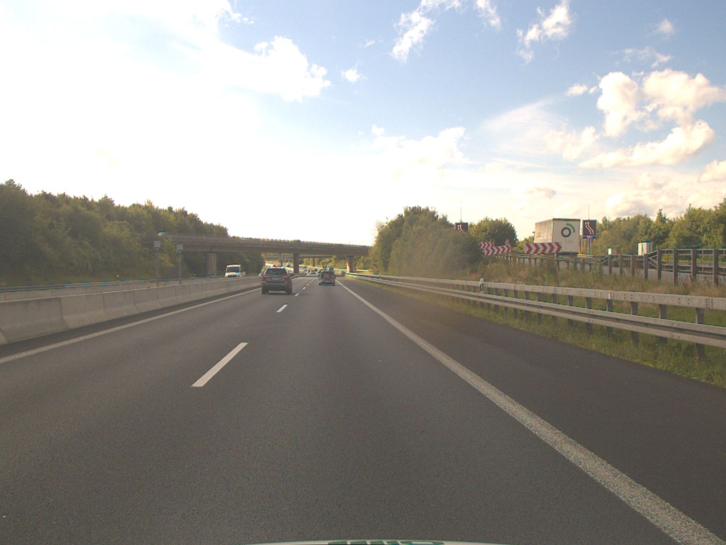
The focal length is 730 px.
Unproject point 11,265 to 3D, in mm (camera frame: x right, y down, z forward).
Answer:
(-30361, -599, 62609)

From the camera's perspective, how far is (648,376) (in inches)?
439

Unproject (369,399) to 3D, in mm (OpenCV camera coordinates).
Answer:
(76, 1455, 8831)

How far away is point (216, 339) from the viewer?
1643cm

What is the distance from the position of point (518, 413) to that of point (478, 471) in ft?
8.75

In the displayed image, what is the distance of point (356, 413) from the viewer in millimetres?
8007

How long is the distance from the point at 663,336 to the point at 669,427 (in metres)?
7.49

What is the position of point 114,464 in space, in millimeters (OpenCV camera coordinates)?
(-1983, 1456, 5809)

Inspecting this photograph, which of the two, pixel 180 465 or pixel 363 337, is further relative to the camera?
pixel 363 337

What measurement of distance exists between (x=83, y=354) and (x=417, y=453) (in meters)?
8.66

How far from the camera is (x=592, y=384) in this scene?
1029 centimetres

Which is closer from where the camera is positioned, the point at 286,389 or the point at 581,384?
the point at 286,389

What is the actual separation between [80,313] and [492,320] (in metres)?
12.7

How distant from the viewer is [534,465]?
20.0 feet

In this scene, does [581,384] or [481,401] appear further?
[581,384]

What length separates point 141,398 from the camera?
875 cm

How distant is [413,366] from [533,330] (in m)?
9.06

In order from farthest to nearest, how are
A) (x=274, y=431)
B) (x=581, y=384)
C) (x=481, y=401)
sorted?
(x=581, y=384)
(x=481, y=401)
(x=274, y=431)

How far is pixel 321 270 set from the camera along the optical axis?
78.9 meters

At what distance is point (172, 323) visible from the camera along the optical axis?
20.8 metres

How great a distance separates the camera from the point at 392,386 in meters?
9.95

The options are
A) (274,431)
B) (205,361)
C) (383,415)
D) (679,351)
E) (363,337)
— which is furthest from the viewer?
(363,337)

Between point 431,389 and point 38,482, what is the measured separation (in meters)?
5.44
